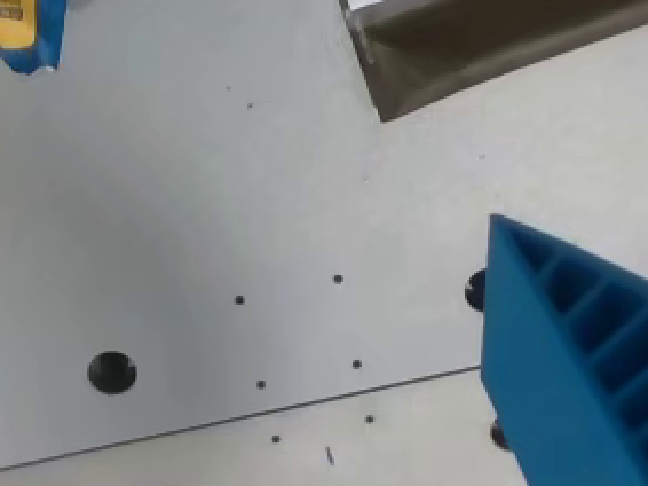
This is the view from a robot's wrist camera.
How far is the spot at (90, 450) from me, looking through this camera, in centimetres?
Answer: 52.0 cm, roughly.
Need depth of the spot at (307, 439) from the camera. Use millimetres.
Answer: About 523 mm.
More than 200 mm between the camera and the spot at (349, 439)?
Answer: Yes.
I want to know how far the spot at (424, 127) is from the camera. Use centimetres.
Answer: I'd say 47.4 cm.
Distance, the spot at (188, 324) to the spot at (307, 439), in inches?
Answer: Roughly 2.6 in in a straight line.
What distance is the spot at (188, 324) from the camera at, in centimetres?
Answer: About 49.9 cm.
